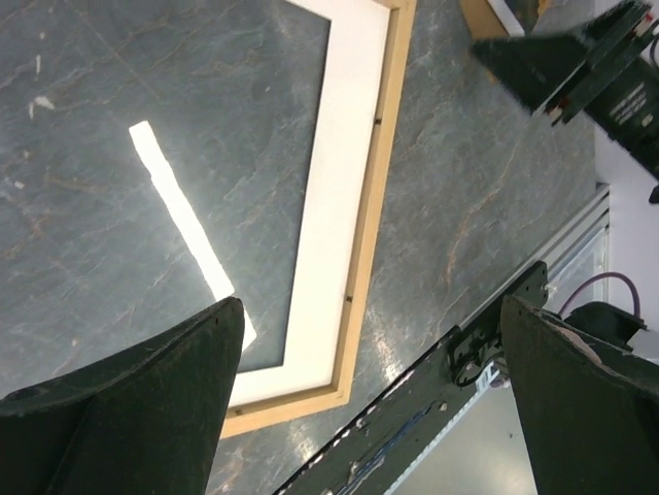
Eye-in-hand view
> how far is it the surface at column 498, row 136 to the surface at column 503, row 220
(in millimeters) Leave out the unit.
97
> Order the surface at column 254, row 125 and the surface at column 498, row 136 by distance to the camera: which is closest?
surface at column 254, row 125
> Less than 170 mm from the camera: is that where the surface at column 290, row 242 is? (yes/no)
No.
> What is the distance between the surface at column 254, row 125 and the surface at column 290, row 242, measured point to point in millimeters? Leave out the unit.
87
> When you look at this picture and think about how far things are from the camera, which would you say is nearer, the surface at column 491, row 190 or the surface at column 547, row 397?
surface at column 547, row 397
